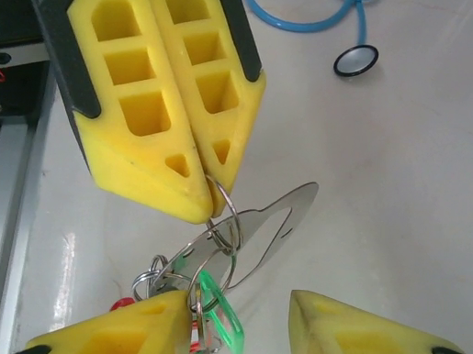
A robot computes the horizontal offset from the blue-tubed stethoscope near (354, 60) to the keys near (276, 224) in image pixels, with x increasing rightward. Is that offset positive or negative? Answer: negative
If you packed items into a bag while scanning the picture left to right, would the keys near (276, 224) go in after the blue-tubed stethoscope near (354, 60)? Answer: no
